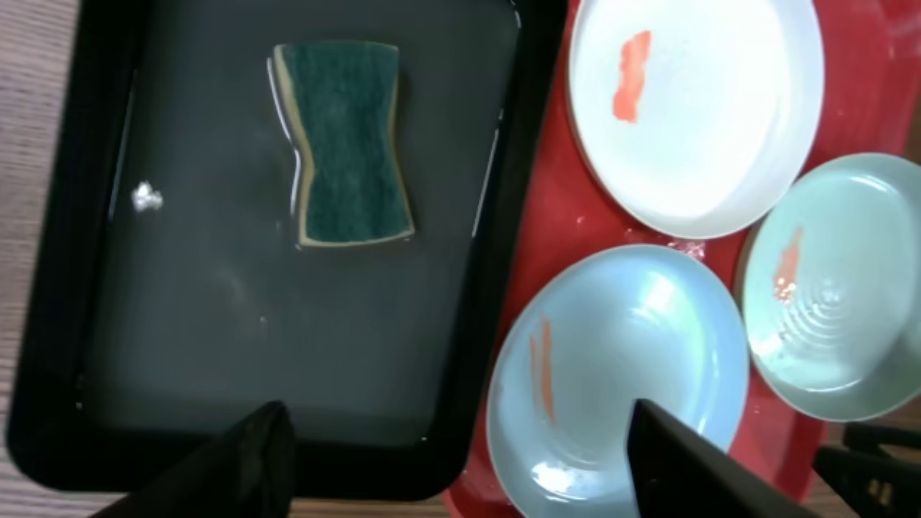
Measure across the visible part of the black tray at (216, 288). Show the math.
True span ~ 19.3 cm
Edges: (54, 199), (506, 277)
Apparent span = sqrt((506 - 54)**2 + (277 - 199)**2) = 459 px
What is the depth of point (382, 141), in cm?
21.6
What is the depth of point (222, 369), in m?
0.228
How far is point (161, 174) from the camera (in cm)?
21.1
